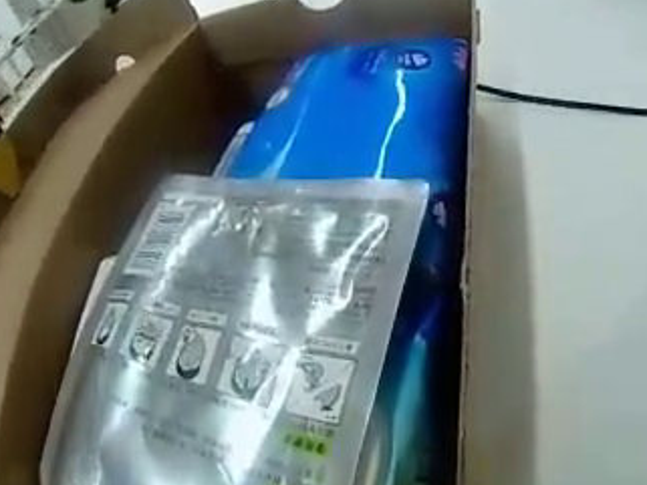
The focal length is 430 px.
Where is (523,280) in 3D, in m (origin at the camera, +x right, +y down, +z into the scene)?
(0.086, 0.015, 0.170)

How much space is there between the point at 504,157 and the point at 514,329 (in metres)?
0.100

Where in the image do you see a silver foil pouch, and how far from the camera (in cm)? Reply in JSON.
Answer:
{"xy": [224, 393], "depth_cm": 11.0}

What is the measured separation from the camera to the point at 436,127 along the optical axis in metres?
0.152

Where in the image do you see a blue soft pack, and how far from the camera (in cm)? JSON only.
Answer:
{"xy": [365, 121], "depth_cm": 16.2}

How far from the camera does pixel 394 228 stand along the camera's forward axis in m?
0.122

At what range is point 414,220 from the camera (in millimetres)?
121

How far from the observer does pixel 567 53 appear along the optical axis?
0.845ft

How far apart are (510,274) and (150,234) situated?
0.499ft

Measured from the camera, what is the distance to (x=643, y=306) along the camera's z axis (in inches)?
5.70

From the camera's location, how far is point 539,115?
0.225 m

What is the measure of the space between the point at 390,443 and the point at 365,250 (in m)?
0.053

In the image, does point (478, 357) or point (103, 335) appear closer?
point (103, 335)

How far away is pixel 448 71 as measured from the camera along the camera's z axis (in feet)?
0.563

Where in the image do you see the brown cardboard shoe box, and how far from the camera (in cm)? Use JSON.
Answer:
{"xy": [186, 51], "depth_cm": 21.1}

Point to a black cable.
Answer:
(631, 109)

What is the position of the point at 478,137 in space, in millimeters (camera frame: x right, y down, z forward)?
(84, -62, 226)

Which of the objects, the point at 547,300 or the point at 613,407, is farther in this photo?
the point at 547,300

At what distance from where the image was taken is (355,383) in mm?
100

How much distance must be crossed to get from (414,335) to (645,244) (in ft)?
0.449

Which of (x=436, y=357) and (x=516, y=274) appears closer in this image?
(x=436, y=357)
